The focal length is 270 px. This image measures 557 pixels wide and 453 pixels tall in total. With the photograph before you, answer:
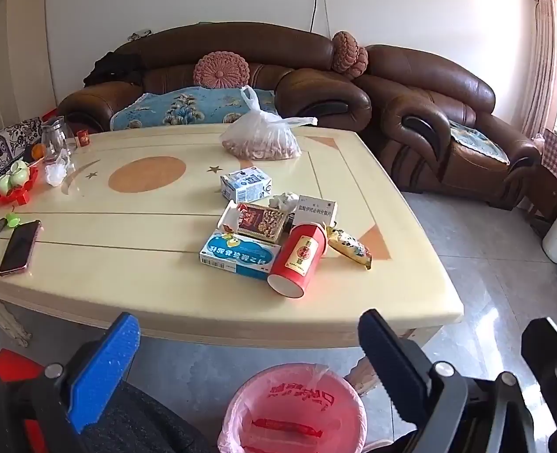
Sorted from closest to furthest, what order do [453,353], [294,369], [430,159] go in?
[294,369], [453,353], [430,159]

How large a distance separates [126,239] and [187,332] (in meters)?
0.210

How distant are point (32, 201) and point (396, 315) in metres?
0.882

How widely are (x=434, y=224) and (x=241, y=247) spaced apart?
4.387 feet

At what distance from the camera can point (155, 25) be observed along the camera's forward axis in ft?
5.174

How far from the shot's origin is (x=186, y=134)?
84.0 cm

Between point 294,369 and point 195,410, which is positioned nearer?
point 294,369

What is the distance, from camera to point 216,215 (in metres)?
0.500

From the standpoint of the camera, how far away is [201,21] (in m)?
1.609

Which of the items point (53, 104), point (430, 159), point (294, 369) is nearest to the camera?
point (294, 369)

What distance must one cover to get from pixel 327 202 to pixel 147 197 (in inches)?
14.86

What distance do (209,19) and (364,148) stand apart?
5.739 ft

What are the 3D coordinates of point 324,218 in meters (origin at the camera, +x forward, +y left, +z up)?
(0.417, -0.071, 0.012)

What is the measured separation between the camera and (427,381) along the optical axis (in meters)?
0.064

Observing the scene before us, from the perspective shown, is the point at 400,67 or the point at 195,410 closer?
the point at 195,410

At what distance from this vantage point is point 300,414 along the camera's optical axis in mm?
551

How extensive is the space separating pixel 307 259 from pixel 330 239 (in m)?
0.062

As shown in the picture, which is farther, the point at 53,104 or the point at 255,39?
the point at 53,104

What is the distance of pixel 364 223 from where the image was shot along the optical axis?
0.515 meters

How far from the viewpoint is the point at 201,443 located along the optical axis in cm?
29.2

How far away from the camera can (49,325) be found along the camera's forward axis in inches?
26.99

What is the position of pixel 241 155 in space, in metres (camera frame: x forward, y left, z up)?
(0.699, 0.095, 0.189)

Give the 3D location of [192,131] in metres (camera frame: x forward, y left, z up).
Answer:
(0.866, 0.293, 0.336)
